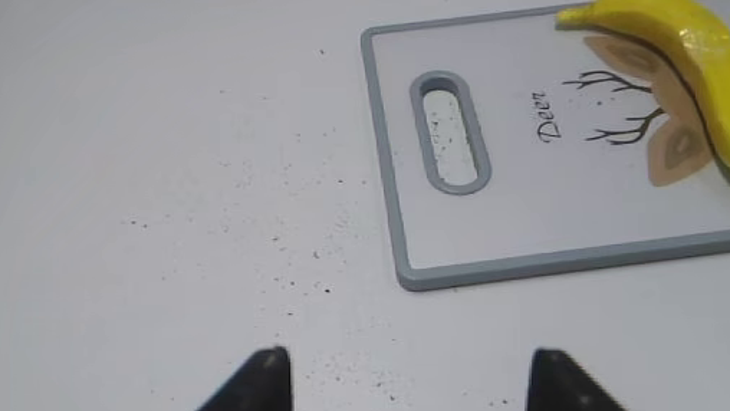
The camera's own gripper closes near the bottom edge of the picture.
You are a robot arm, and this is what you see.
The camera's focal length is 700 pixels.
- Along the gripper's pointing direction, would the banana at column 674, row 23 lie beyond a 80 centimeters advance?
- no
- Please report the left/right offset of the banana from the gripper. No need to be exact. Reply in plain English.
- 18 centimeters to the right to line up with the banana.
- Would the jaws have to travel up or down in the wrist-cam image to be aimed directly at the banana? Answer in a sentence.
- It's up.
